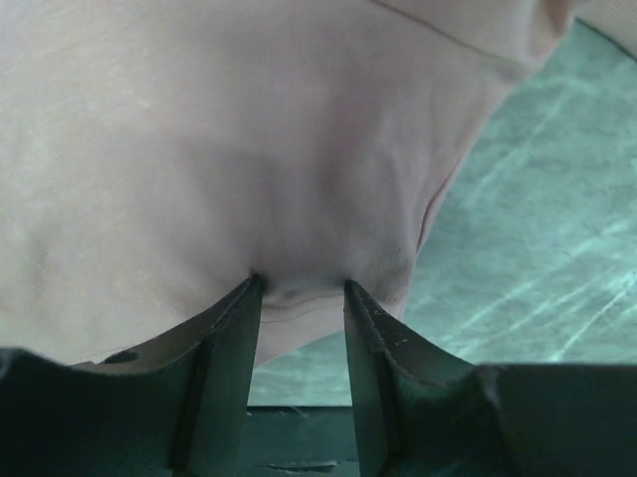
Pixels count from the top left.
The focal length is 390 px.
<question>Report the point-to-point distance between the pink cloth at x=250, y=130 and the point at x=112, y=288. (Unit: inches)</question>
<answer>3.2 inches</answer>
